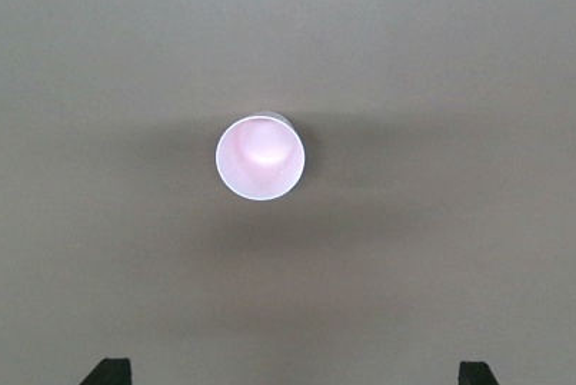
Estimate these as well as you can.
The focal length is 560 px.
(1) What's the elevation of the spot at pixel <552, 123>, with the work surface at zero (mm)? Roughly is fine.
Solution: 0
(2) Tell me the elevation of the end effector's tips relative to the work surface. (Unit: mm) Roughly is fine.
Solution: 401
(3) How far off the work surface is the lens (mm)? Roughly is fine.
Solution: 544
